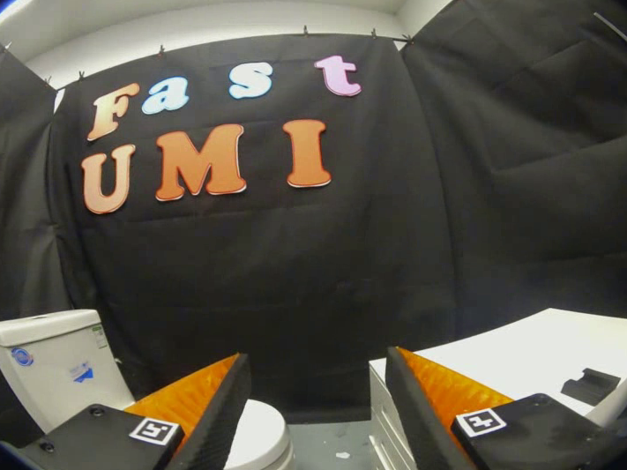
How far does the surface at (503, 261) lie from the point of view of this shot in meters? -> 0.96 m
Tell me if the surface at (409, 33) is beyond 0.6 m from the camera. (yes/no) -> Yes
What is the true 3D distance from the surface at (261, 359) to the surface at (435, 70) in meters? -> 1.88 m
depth of the surface at (383, 318)
Measure in meters. -> 1.22 m
Estimate the distance from the camera to the surface at (205, 49). Measure in meters. -> 1.20 m
